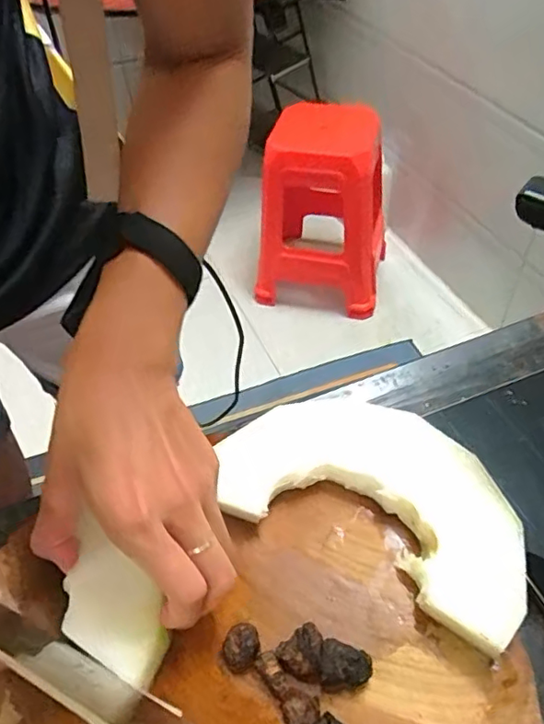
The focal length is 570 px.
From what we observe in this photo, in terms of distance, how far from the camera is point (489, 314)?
1.504 metres

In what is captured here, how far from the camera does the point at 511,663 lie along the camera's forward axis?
0.303 m

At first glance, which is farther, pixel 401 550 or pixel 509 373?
pixel 509 373

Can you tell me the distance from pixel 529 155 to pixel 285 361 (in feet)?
2.562

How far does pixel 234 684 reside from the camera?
1.010 feet

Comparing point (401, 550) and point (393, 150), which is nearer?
point (401, 550)

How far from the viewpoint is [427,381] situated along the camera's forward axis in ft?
1.641

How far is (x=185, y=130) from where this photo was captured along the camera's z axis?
38.8 centimetres

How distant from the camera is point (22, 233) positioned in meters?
0.529

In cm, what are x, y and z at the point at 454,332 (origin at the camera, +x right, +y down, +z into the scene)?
(48.9, -7.8, 150.4)

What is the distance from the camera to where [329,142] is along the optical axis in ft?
4.509

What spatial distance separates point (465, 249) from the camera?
5.032ft

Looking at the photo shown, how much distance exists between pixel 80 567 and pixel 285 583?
0.407 feet

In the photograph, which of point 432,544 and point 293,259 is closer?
point 432,544

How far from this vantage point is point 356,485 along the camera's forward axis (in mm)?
377

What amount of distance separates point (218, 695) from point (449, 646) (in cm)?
13.5

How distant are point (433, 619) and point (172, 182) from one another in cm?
32.5

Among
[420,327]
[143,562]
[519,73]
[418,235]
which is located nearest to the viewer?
[143,562]

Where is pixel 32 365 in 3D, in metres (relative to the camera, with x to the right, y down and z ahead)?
(-0.277, 0.005, 0.671)

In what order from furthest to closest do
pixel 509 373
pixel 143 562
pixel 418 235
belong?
pixel 418 235, pixel 509 373, pixel 143 562

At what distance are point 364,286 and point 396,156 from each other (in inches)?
15.31

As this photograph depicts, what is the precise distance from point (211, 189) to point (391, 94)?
1473 mm

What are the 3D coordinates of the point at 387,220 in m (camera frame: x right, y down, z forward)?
(0.365, -0.441, 1.786)
